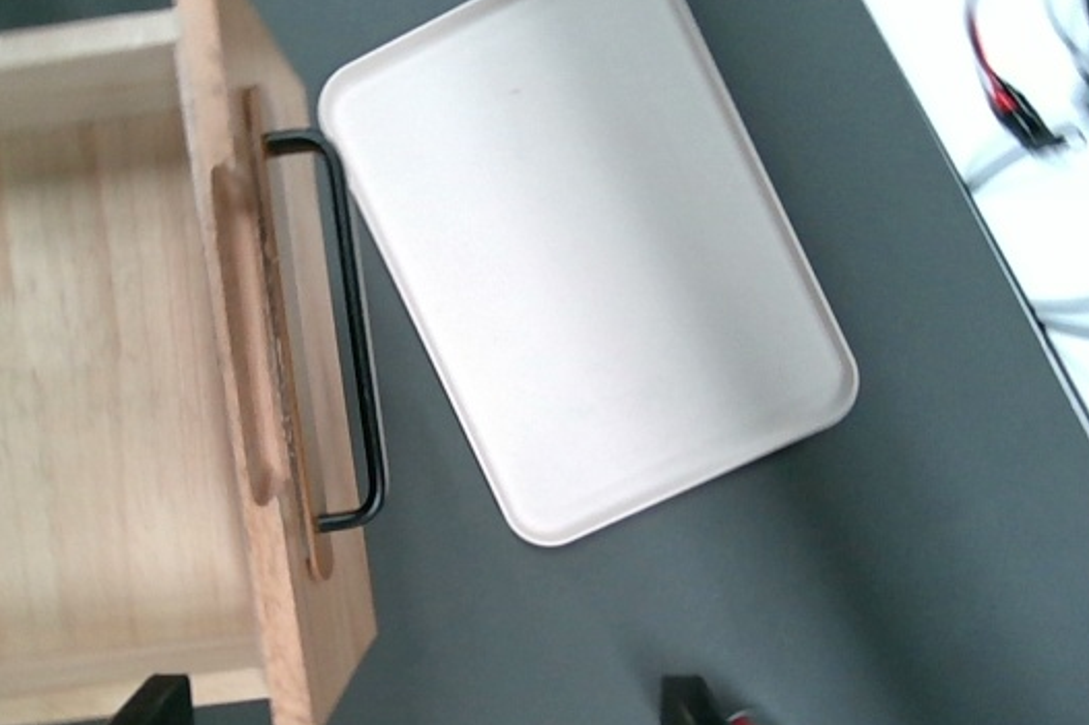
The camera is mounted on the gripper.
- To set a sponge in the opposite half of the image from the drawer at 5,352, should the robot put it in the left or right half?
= right
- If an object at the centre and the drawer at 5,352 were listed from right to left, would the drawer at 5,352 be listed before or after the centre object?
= after
